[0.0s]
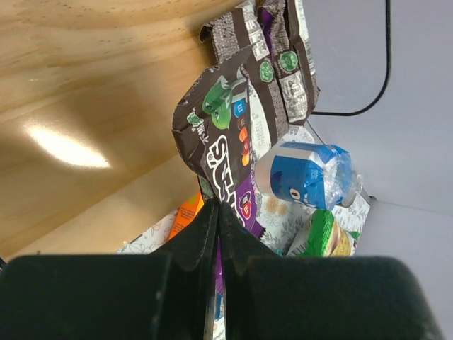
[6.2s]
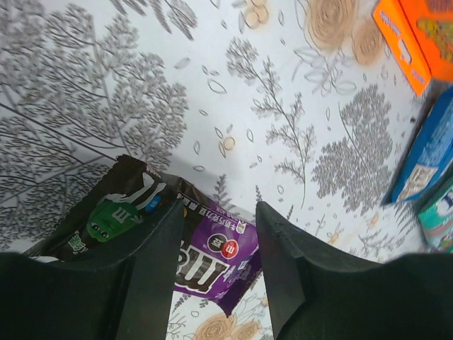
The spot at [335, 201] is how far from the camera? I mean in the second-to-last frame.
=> It's about 0.453 m away.
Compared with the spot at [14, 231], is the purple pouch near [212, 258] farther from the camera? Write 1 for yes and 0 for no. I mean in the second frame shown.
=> 1
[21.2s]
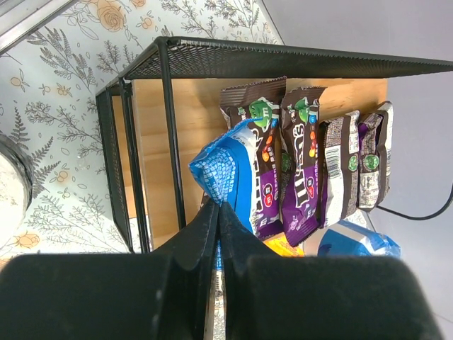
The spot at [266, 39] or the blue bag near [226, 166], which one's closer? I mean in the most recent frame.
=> Closer: the blue bag near [226, 166]
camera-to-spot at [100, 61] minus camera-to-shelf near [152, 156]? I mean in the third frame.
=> About 0.118 m further away.
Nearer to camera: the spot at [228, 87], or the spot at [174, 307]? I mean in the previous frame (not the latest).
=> The spot at [228, 87] sits closer.
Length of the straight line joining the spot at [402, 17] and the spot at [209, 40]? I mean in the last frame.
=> It's about 0.311 m.
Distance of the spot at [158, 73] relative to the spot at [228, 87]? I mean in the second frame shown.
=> I'd say 0.037 m.
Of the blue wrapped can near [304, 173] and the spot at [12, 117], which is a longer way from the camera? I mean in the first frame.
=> That would be the blue wrapped can near [304, 173].
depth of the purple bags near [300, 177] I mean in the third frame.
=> That's 0.244 m.
